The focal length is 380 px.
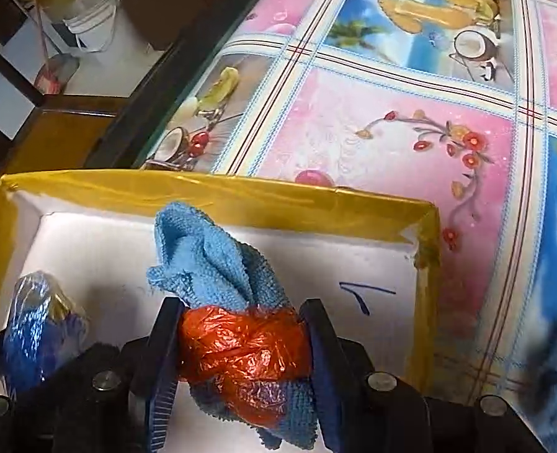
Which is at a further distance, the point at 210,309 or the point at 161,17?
the point at 161,17

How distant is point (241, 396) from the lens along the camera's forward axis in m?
0.097

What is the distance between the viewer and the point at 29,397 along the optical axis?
66 millimetres

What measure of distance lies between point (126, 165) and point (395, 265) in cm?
17.3

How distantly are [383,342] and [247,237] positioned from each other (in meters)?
0.078

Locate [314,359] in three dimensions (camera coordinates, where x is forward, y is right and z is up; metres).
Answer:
(0.099, 0.010, -0.036)

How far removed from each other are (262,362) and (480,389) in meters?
0.104

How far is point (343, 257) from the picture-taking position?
0.169 metres

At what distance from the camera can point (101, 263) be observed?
19.3cm

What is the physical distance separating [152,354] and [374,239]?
0.105 meters

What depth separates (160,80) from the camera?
260mm

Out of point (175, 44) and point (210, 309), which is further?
point (175, 44)

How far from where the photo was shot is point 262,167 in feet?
0.661

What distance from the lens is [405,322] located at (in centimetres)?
15.0

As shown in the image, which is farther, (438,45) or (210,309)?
(438,45)

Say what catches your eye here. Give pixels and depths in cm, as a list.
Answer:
- tabletop (401, 127): 19.7 cm

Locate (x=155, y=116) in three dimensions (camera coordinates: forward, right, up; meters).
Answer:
(0.241, -0.083, 0.074)

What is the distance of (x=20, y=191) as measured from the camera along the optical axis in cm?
19.2
